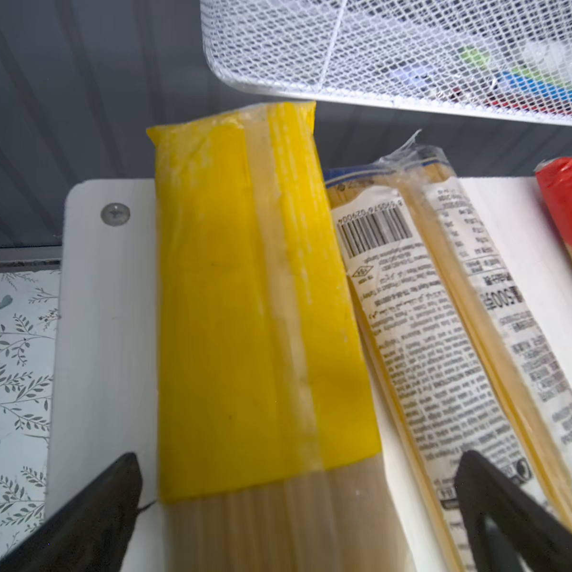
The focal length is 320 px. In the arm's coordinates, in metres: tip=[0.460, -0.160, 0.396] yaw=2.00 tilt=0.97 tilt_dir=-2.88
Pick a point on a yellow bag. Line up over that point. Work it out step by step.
Yellow bag: at (251, 306)
Going straight down, the gripper lands at: (298, 466)
Gap right in the picture ≈ -0.017 m
Gap up in the picture ≈ 0.043 m
Picture right, in the arm's axes = (cos(yaw), sin(yaw)) = (cos(2.00), sin(2.00)) = (-0.416, 0.909)
Picture up, in the arm's axes = (-sin(yaw), cos(yaw)) = (-0.909, -0.416)
Move = gap right × picture right + gap up × picture up = -0.017 × (-0.416, 0.909) + 0.043 × (-0.909, -0.416) = (-0.032, -0.033) m
Goal = tip + move = (0.460, -0.160) + (-0.032, -0.033) = (0.428, -0.193) m
Length of the move = √((-0.032)² + (-0.033)²) = 0.046 m
Lined up before moving (within 0.02 m)? 0.046 ≥ 0.02, so no
